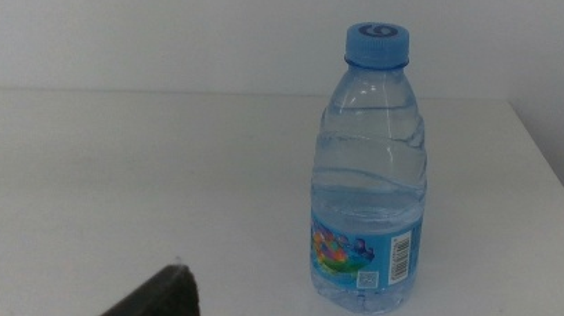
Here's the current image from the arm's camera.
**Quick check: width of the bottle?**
6.1 centimetres

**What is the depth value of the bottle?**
32.6 centimetres

